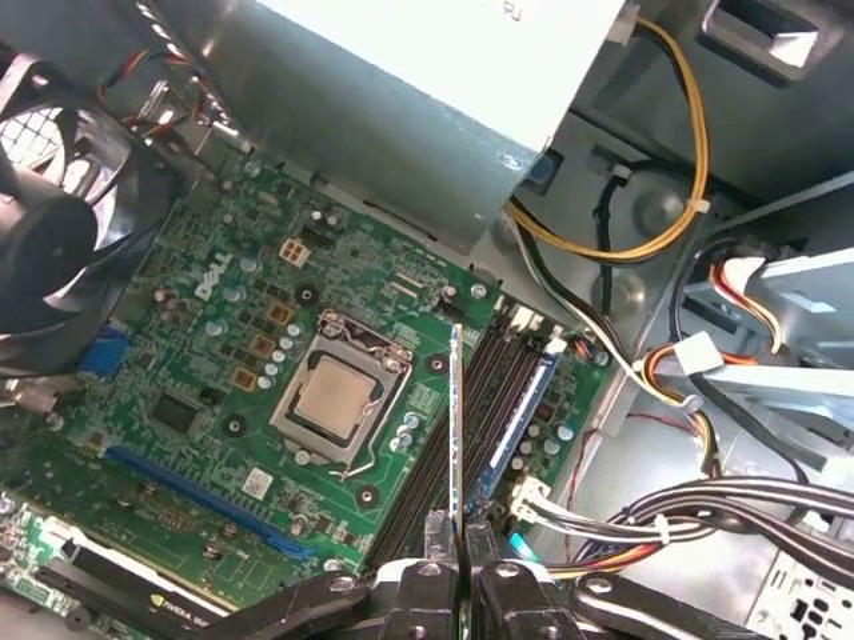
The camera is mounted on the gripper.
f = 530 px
### In terms of distance to the camera, which is greater: the processor socket at pixel 348,380 or the fan at pixel 84,207? Format: JSON
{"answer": "processor socket"}

### Give an estimate of the distance between the fan at pixel 84,207 and the processor socket at pixel 348,380. Use cm. Format: JSON
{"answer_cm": 13.5}

### 10 centimeters wide hole, the processor socket at pixel 348,380 pass or not
Format: JSON
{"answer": true}

